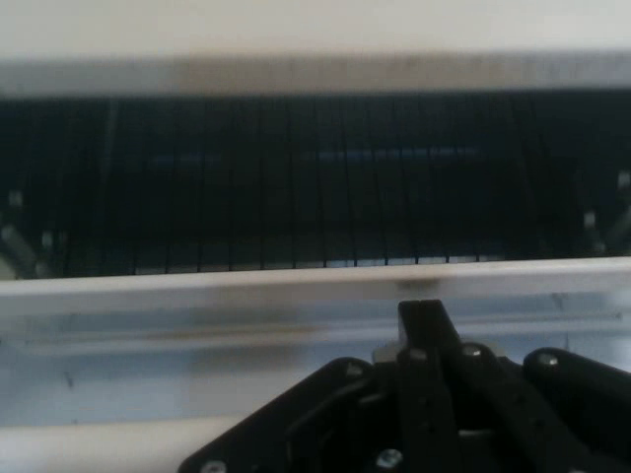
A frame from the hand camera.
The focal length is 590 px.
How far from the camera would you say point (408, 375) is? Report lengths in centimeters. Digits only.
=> 12.3
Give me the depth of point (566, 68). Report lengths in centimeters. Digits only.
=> 20.2
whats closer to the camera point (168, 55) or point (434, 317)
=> point (434, 317)
